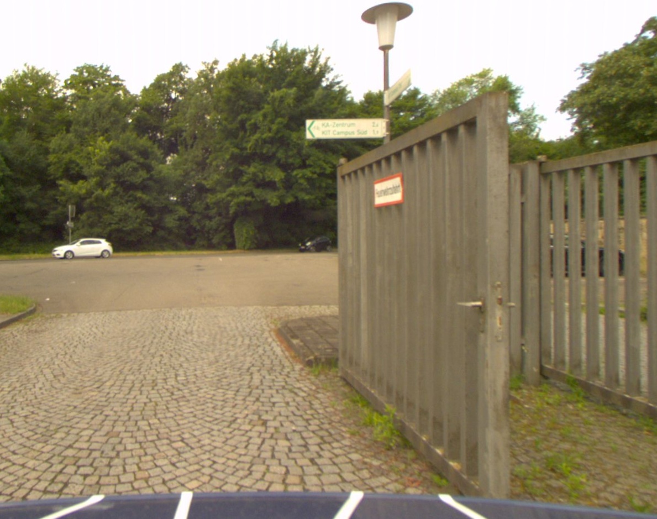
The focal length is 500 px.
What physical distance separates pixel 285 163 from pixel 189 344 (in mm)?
36540

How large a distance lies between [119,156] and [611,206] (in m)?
43.3

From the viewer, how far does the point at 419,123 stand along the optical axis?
54200mm

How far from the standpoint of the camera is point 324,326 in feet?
28.6

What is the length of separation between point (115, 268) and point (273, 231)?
2664 centimetres

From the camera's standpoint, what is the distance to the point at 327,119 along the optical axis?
45.1 meters

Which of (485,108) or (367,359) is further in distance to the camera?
(485,108)

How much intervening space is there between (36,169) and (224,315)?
40867 millimetres

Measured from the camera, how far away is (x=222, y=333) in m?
8.67

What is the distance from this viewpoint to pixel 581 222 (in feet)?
17.5

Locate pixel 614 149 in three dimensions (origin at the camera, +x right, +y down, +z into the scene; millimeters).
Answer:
(20651, -8532, 45749)

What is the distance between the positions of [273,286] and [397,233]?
12.6m

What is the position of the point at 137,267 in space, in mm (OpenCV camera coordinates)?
(-9347, 441, 23352)

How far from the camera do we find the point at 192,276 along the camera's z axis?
766 inches

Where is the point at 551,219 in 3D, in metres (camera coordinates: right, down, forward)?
(2.03, -0.40, 5.66)

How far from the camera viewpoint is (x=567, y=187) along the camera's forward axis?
5.45m

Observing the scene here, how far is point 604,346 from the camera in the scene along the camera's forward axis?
5186 millimetres

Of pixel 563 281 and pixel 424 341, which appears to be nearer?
pixel 424 341

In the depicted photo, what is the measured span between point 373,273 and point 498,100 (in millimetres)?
69093

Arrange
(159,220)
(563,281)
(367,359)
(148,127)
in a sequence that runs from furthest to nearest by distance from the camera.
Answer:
(148,127)
(159,220)
(563,281)
(367,359)

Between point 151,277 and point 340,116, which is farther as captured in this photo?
point 340,116

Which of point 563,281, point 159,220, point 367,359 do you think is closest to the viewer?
point 367,359

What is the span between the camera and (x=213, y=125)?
43809mm
